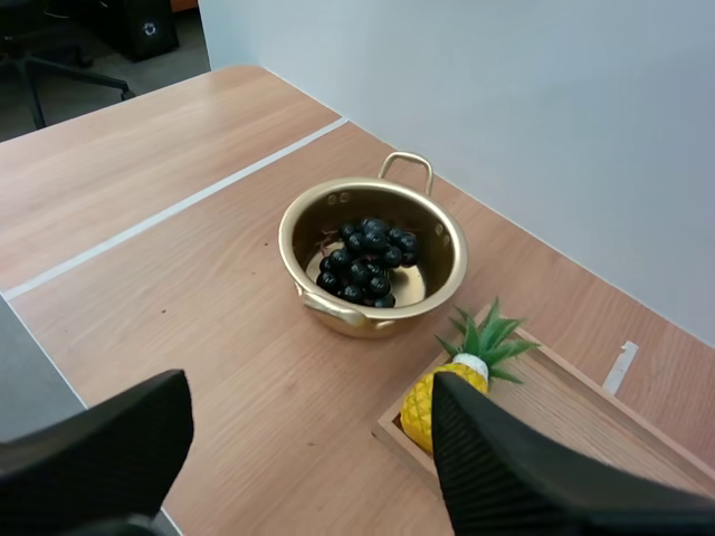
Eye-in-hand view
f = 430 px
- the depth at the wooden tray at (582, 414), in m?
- 0.365 metres
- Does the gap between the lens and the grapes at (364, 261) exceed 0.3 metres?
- yep
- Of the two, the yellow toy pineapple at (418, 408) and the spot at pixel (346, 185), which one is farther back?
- the spot at pixel (346, 185)
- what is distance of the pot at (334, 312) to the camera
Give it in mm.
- 303 millimetres
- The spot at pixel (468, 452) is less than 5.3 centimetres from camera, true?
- nope
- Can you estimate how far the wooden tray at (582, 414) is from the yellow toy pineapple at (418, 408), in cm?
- 16.4 centimetres
